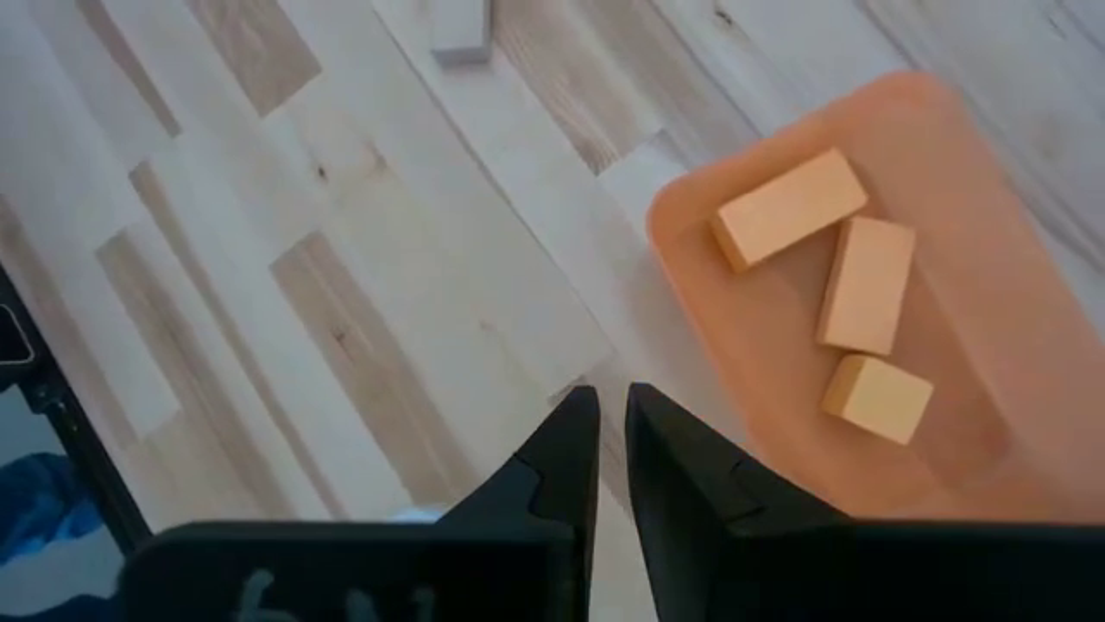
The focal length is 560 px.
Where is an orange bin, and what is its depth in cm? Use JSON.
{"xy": [1003, 456], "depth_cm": 26.1}
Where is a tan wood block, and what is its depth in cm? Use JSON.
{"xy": [876, 396], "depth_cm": 24.6}
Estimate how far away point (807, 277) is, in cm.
27.8
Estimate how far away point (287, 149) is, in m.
0.319
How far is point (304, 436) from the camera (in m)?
0.307
